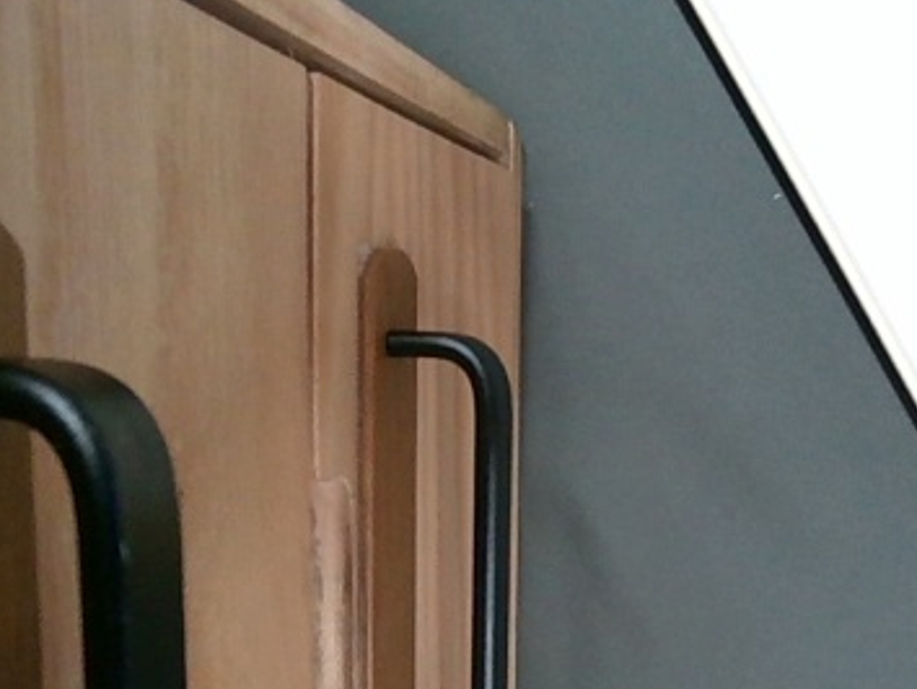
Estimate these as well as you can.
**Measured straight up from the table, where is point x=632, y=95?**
About 0.0 cm

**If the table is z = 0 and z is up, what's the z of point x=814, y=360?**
About 0.0 cm

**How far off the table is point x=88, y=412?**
About 28.0 cm

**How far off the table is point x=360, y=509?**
About 14.6 cm

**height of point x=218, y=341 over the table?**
About 20.7 cm

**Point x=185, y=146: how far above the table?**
About 21.6 cm

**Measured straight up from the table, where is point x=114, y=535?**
About 28.2 cm

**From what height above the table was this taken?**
About 37.6 cm

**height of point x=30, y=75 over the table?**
About 25.5 cm

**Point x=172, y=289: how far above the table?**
About 22.1 cm

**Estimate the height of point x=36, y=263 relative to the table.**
About 25.6 cm

